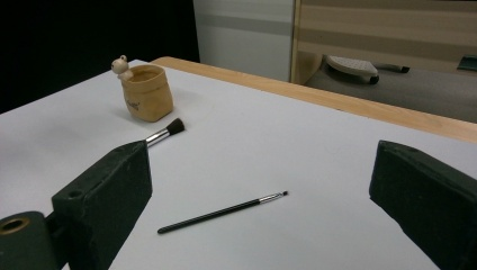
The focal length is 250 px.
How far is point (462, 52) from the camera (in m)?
1.076
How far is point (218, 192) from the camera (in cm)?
29.2
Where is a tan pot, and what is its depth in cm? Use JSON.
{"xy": [147, 97], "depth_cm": 39.4}
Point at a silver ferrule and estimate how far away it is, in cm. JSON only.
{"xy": [161, 134], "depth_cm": 37.7}
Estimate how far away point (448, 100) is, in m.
1.516
